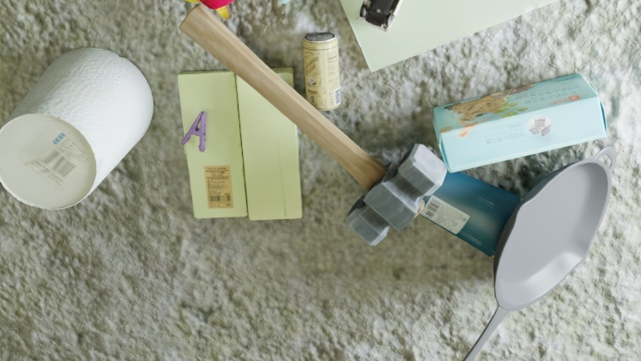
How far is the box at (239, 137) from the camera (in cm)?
90.2
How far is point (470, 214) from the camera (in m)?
0.85
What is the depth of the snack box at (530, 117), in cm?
84.7
